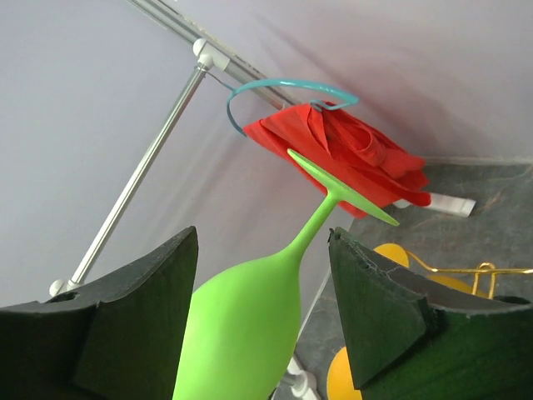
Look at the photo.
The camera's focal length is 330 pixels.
Looking down the gripper's axis, how far ahead of the tips is the red cloth @ [356, 153] in inches?

That'd be 12.3 inches.

L/R offset to the red cloth @ [356, 153] from the tips in inches?

Probably 5.9 inches right.

